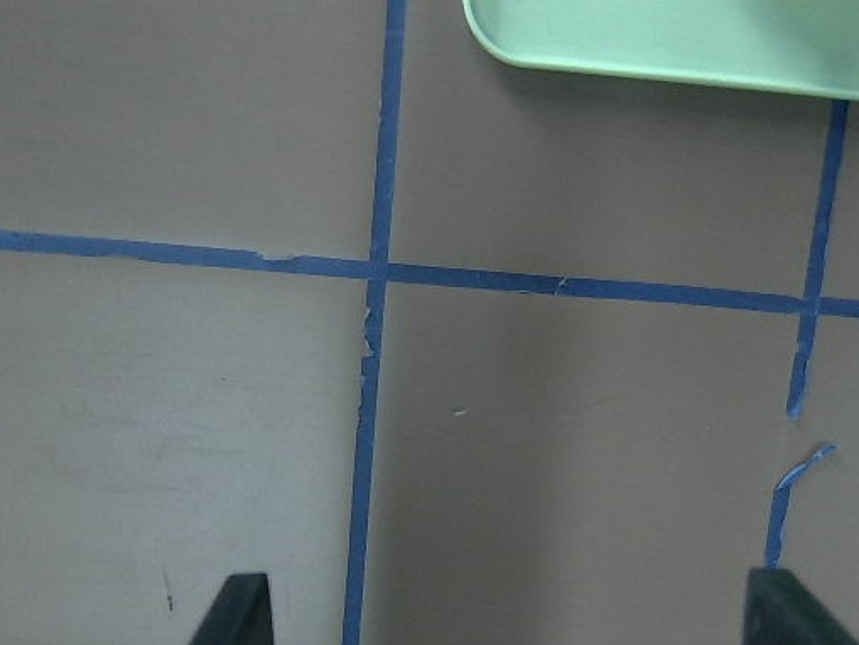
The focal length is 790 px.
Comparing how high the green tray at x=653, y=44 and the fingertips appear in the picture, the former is higher.
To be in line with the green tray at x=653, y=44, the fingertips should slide 9cm to the right.
